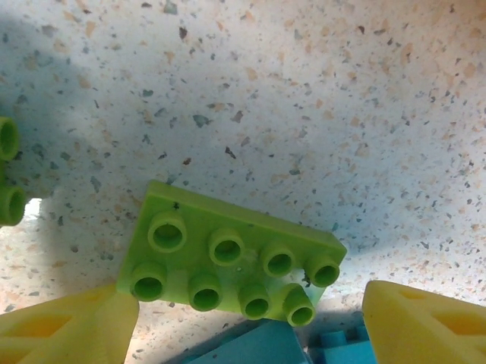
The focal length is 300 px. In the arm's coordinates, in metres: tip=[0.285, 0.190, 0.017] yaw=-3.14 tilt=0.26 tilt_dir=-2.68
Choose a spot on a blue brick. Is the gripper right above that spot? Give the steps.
Blue brick: at (266, 349)
Going straight down, the gripper lands at: (248, 295)
Gap right in the image ≈ 0.005 m
Gap up in the image ≈ -0.018 m
Image right, in the arm's axes = (cos(yaw), sin(yaw)) = (cos(-3.14), sin(-3.14)) = (-1.000, -0.002)
Image up, in the arm's axes = (-sin(yaw), cos(yaw)) = (0.002, -1.000)
Move = gap right × image right + gap up × image up = 0.005 × (-1.000, -0.002) + (-0.018) × (0.002, -1.000) = (-0.005, 0.018) m
Target = tip + move = (0.285, 0.190) + (-0.005, 0.018) = (0.280, 0.208) m
Distance to move = √((-0.005)² + 0.018²) = 0.019 m
Lined up (within 0.02 m)? 0.019 < 0.02, so yes
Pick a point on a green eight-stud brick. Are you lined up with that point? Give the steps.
Green eight-stud brick: at (227, 262)
Going straight down, the gripper lands at: (248, 295)
Gap right in the image ≈ -0.006 m
Gap up in the image ≈ 0.016 m
Image right, in the arm's axes = (cos(yaw), sin(yaw)) = (cos(-3.14), sin(-3.14)) = (-1.000, -0.002)
Image up, in the arm's axes = (-sin(yaw), cos(yaw)) = (0.002, -1.000)
Move = gap right × image right + gap up × image up = -0.006 × (-1.000, -0.002) + 0.016 × (0.002, -1.000) = (0.006, -0.016) m
Target = tip + move = (0.285, 0.190) + (0.006, -0.016) = (0.291, 0.174) m
Distance to move = √(0.006² + (-0.016)²) = 0.017 m
Lined up (within 0.02 m)? 0.017 < 0.02, so yes
